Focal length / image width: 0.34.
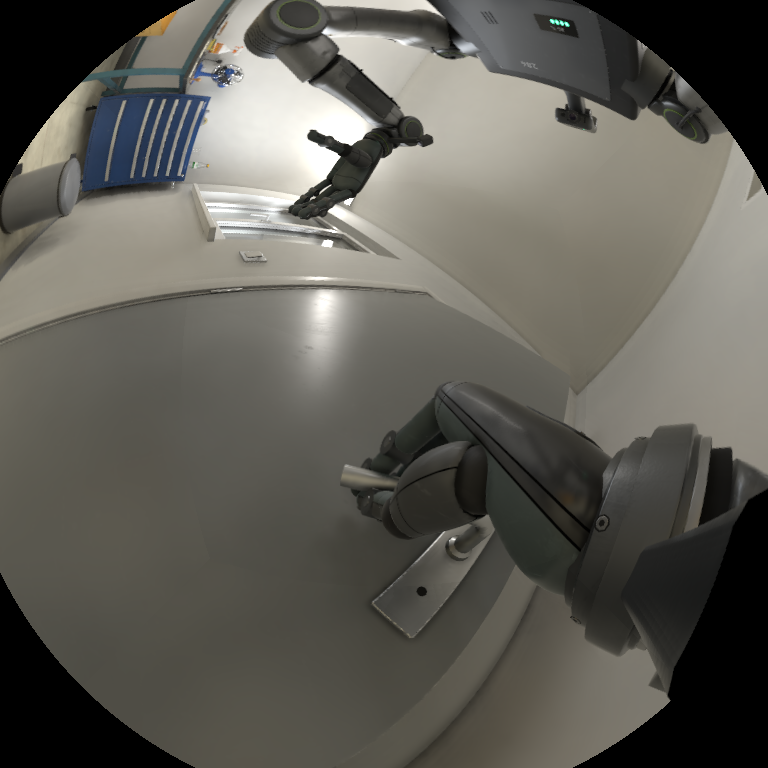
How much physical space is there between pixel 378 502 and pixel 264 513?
108 millimetres

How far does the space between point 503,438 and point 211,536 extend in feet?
0.675

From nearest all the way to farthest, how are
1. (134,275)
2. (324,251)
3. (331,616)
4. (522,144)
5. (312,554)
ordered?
(331,616)
(312,554)
(134,275)
(324,251)
(522,144)

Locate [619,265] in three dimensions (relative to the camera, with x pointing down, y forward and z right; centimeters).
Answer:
(-76.6, 104.2, 152.3)

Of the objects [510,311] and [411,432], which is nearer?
[411,432]

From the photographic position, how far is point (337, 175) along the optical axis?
1.208 ft

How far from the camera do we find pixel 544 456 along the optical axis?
0.197 ft

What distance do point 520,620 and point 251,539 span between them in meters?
0.499

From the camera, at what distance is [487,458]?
0.255 ft

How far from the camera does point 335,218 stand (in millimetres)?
1886

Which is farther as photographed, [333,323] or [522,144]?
[522,144]

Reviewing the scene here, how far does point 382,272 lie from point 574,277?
1297 millimetres

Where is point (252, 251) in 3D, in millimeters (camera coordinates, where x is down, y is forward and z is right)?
(-490, 782, -487)

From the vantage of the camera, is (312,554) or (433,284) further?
(433,284)

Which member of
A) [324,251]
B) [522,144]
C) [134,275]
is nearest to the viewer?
[134,275]

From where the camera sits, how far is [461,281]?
1.877 m

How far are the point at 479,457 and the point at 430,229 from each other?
231.4 centimetres

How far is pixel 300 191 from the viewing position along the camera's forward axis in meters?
2.127

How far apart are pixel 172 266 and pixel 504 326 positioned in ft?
5.924

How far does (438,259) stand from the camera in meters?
1.957

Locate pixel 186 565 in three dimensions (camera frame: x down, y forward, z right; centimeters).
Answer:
(12.9, 11.2, -14.1)

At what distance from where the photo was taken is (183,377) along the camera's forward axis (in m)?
0.269

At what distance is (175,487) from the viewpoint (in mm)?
158
